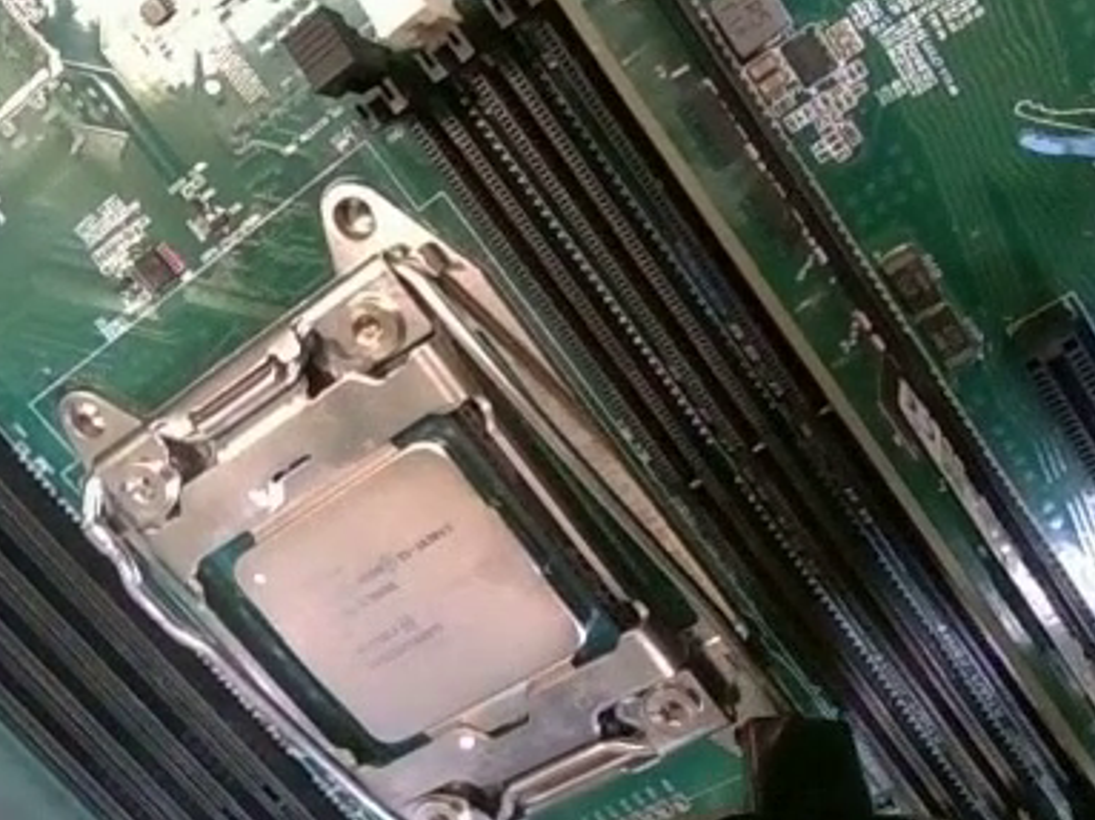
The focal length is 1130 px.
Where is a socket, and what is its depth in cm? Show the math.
Pixel: (415, 535)
Endpoints: (244, 348), (570, 793)
Size in pixels = √((570 − 244)² + (793 − 348)²) = 552 px
True size ≈ 8.3 cm
Depth = focal length × true size ÷ size in pixels = 1130 × 8.3 ÷ 552 = 17.0 cm
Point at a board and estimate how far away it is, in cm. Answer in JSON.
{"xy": [996, 21], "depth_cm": 12.7}
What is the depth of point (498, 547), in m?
0.156
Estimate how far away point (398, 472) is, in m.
0.153
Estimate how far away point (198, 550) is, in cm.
16.5
